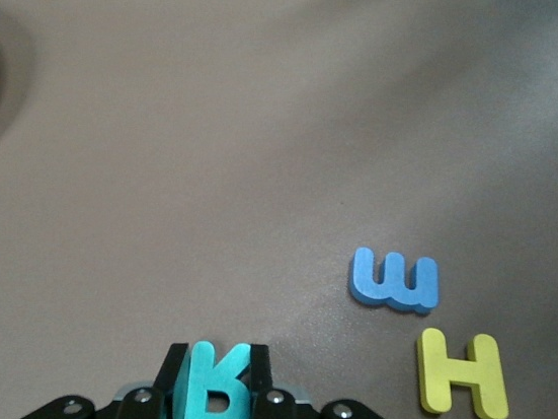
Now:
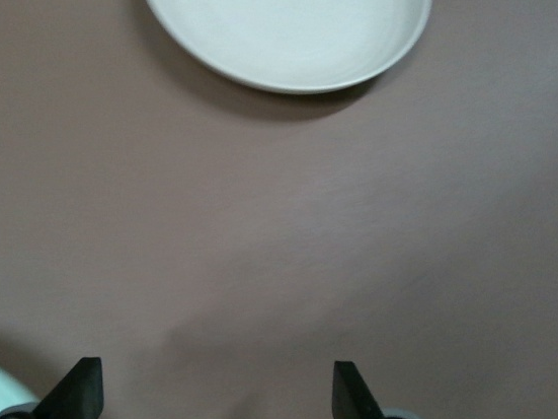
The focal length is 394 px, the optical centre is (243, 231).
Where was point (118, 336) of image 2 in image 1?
out of view
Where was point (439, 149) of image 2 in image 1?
out of view
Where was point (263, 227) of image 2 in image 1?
out of view
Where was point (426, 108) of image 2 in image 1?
[0, 191]
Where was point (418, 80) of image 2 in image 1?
[0, 159]
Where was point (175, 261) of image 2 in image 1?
out of view
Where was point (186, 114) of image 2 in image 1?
out of view
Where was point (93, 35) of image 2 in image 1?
out of view
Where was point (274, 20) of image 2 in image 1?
out of view
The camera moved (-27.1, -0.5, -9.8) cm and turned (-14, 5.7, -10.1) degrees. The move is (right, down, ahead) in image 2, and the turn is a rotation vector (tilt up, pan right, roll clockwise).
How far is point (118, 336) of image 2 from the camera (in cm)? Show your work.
Match in image 1: out of view, so can't triangulate
Depth by eye: about 21.6 cm
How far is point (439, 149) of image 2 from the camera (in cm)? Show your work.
Match in image 1: out of view, so can't triangulate
Depth by eye: about 27.2 cm
